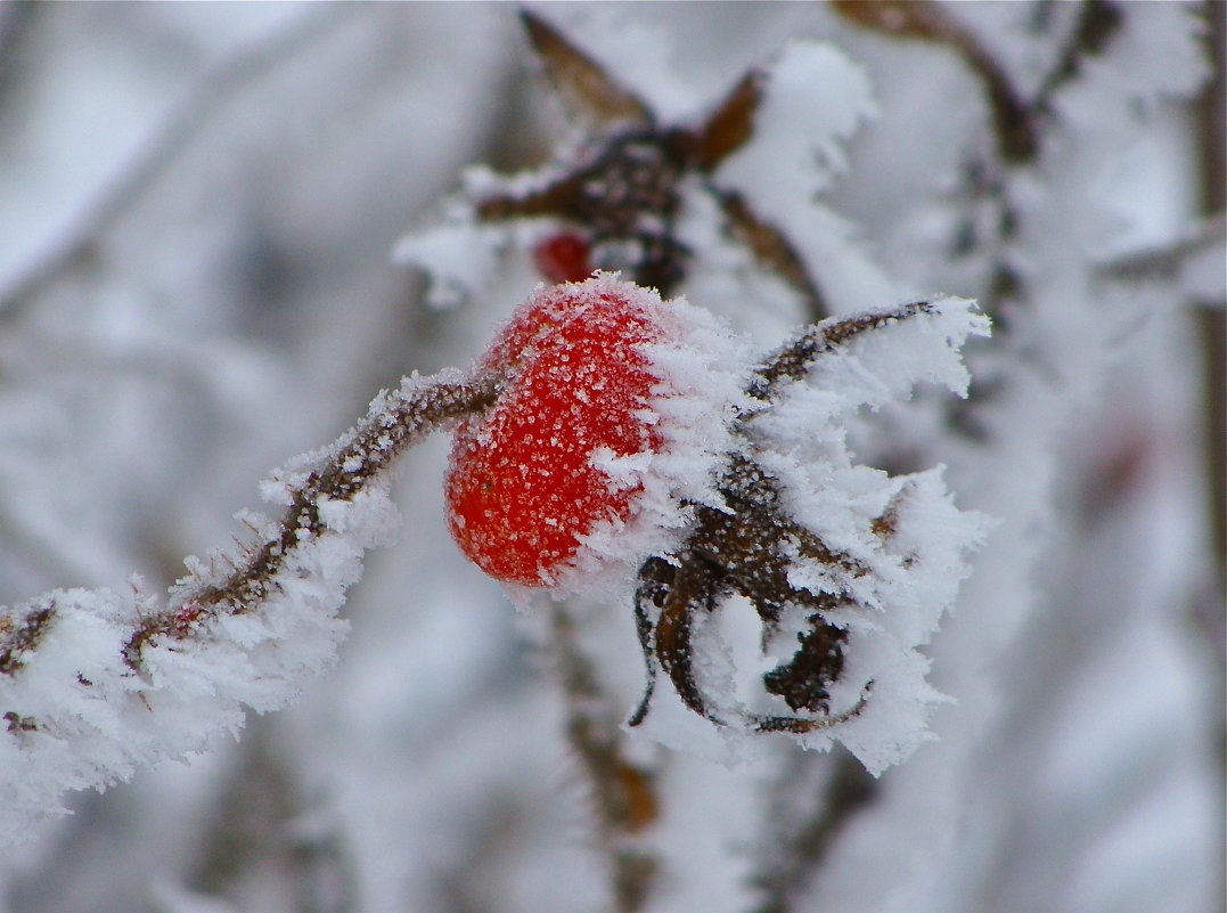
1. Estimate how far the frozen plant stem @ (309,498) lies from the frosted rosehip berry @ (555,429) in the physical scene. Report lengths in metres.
The 3D distance between the frosted rosehip berry @ (555,429) and the frozen plant stem @ (309,498) comes to 0.014 m.
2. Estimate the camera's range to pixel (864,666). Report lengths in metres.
The depth at pixel (864,666) is 0.093 m.
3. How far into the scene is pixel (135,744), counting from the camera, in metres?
Pixel (135,744) lies at roughly 0.087 m from the camera.
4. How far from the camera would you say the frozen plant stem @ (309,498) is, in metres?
Along the camera's viewing axis, the frozen plant stem @ (309,498) is 0.088 m out.
